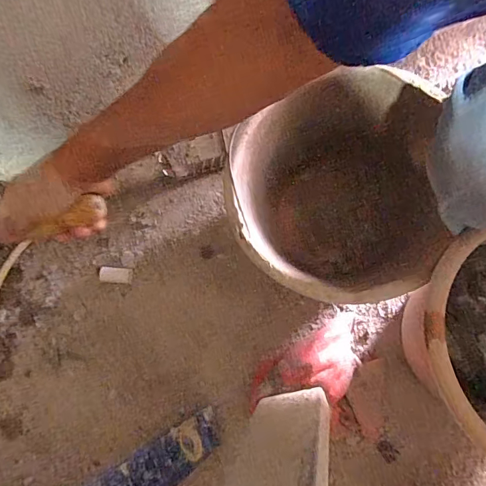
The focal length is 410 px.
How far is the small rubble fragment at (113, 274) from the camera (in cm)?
56.0
